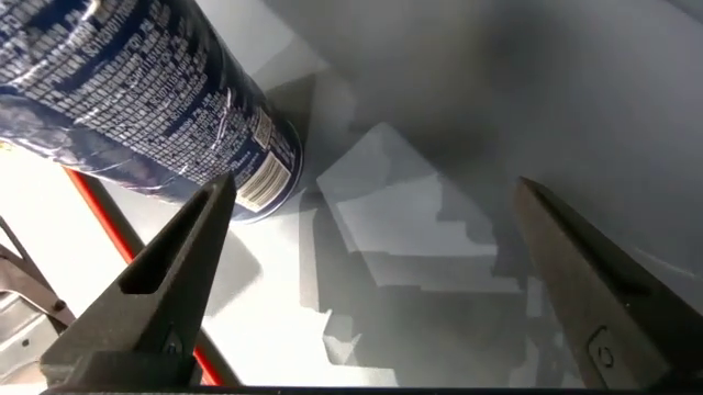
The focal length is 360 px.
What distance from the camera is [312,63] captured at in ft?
0.69

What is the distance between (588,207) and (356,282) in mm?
125

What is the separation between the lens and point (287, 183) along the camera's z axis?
7.22 inches

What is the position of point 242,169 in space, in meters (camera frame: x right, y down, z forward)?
(-0.043, -0.010, 0.146)

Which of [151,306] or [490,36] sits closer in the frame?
[151,306]

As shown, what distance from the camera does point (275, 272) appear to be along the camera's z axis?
0.621ft

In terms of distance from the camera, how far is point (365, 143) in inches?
7.92

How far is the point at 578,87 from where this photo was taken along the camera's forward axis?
0.646ft

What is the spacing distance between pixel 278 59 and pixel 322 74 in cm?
2.8

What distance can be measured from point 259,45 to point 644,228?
230 mm

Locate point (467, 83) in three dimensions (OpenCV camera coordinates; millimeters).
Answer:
(67, -63, 204)

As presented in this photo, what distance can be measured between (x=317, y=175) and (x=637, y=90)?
0.18 m

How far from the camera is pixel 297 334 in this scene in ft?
0.60

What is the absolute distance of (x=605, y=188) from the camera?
18.5 centimetres

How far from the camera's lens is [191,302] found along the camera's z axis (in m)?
0.09

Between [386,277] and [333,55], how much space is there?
5.09 inches

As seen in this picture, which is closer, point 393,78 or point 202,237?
point 202,237

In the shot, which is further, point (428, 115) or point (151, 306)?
point (428, 115)

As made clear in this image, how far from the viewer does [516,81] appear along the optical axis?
0.20m

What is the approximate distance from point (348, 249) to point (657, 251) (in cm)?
15.4

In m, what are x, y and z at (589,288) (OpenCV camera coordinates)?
(0.056, 0.022, 0.083)
